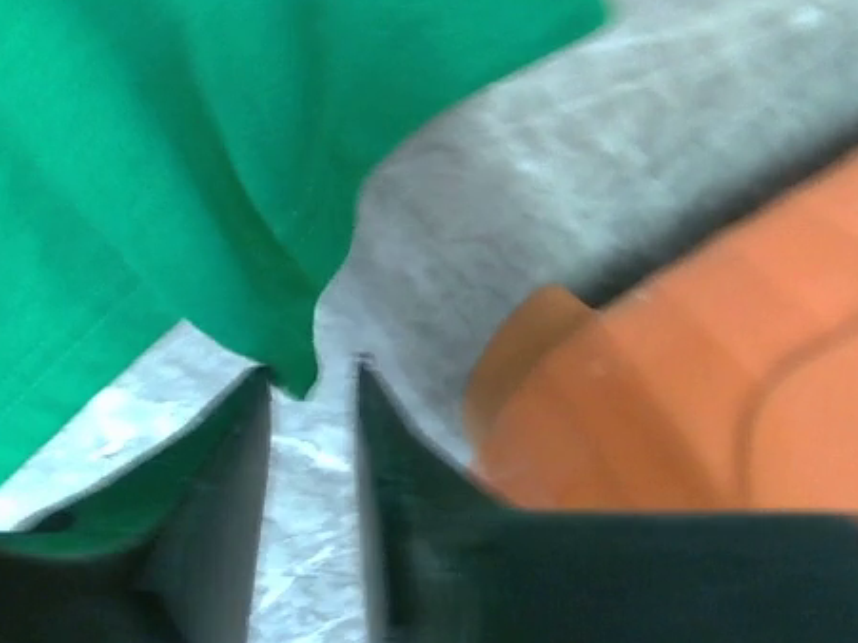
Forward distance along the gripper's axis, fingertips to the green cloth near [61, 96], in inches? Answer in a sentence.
The along-axis distance from the fingertips to the green cloth near [61, 96] works out to 1.4 in.

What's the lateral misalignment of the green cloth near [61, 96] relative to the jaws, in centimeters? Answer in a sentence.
With respect to the gripper tips, the lateral displacement of the green cloth near [61, 96] is 4.7 cm to the left.

